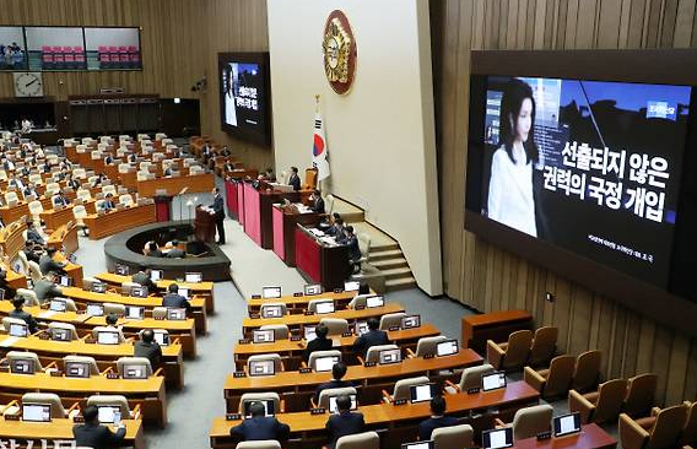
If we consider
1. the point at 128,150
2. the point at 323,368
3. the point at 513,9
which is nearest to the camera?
the point at 323,368

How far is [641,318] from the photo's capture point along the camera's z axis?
8356 millimetres

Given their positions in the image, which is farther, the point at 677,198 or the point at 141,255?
the point at 141,255

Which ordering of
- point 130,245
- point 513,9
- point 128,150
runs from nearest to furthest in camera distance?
point 513,9 < point 130,245 < point 128,150

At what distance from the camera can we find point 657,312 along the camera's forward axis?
306 inches

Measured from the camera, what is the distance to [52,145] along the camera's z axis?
28854 mm

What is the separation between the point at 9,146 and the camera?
25.2 meters

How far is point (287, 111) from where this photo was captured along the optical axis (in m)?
19.4

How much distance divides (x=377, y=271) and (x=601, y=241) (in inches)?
209

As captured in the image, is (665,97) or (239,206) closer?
(665,97)

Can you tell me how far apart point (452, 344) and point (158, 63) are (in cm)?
2528

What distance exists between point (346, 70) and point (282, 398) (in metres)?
9.30

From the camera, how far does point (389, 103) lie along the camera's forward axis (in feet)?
44.1

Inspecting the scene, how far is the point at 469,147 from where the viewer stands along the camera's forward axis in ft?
36.8

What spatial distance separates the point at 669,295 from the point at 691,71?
2397 mm

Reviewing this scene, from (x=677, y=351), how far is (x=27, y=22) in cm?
2765

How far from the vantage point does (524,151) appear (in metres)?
9.87

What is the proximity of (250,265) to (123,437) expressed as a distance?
25.9 ft

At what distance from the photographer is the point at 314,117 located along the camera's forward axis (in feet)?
57.5

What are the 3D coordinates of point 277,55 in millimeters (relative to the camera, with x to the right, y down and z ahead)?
(-2018, -4815, 19501)

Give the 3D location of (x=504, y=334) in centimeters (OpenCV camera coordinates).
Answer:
(235, 165, 1027)

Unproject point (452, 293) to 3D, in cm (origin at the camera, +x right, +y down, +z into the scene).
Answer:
(190, 127, 1252)
